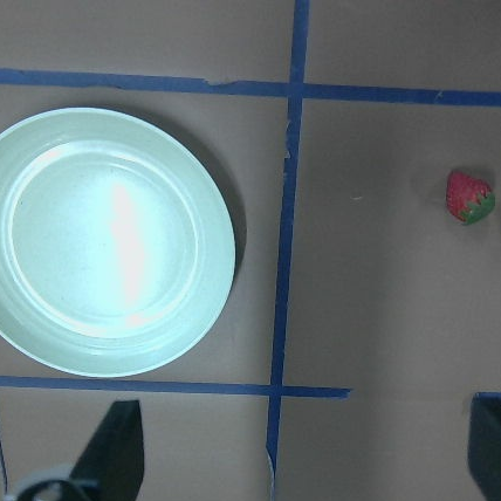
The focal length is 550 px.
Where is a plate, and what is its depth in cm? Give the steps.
Pixel: (96, 246)
Edge pixels: (94, 109), (94, 375)
Apparent size = 375 − 109 = 266 px
Actual size ≈ 19.8 cm
Distance = focal length × actual size / apparent size = 550 × 19.8 / 266 = 40.9 cm
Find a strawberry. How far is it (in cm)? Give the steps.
Pixel: (471, 199)
Edge pixels: (446, 192), (492, 209)
Apparent size = √((492 − 446)² + (209 − 192)²) = 49 px
Actual size ≈ 3.3 cm
Distance = focal length × actual size / apparent size = 550 × 3.3 / 49 = 37.0 cm
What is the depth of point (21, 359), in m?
0.443
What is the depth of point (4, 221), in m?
0.397
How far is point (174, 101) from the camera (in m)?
0.380
